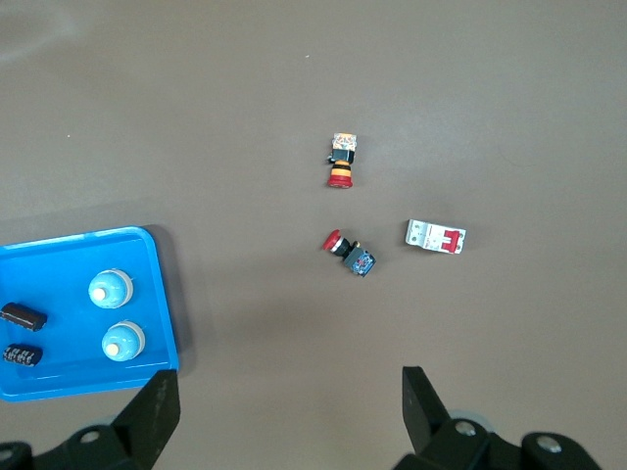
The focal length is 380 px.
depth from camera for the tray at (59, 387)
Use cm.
Maybe 63.1 centimeters.
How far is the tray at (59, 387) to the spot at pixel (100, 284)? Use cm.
Looks like 21.0 centimeters.
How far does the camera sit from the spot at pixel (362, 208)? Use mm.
I'd say 591 millimeters.
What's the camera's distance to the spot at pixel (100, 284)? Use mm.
The depth is 583 millimeters.
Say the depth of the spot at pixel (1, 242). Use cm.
Roughly 63.9 centimeters from the viewpoint.
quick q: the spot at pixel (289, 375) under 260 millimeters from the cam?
No
